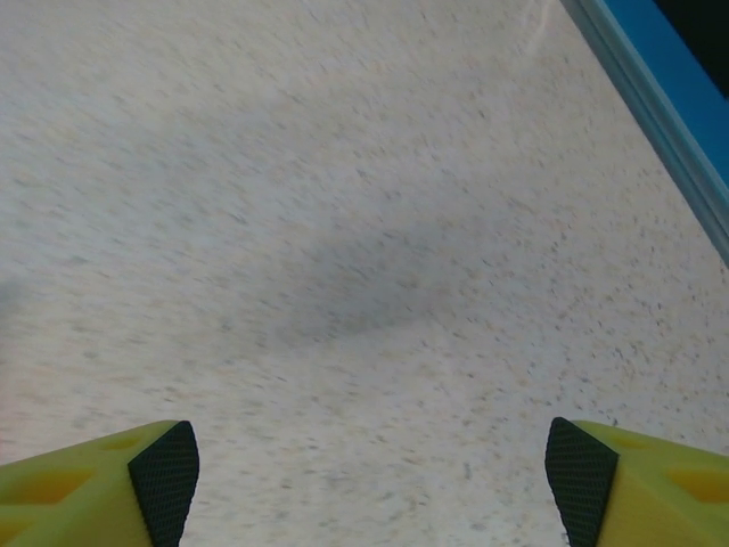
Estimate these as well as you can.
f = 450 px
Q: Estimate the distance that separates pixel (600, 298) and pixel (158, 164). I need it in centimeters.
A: 29.6 cm.
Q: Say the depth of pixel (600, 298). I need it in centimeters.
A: 27.0 cm.
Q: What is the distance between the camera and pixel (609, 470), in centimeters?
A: 7.1 cm.
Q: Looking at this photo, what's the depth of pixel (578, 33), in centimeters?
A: 36.6 cm.
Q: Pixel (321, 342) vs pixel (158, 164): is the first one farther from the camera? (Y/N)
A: N.
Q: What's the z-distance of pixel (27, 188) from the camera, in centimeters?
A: 28.4 cm.
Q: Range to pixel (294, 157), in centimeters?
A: 30.3 cm.
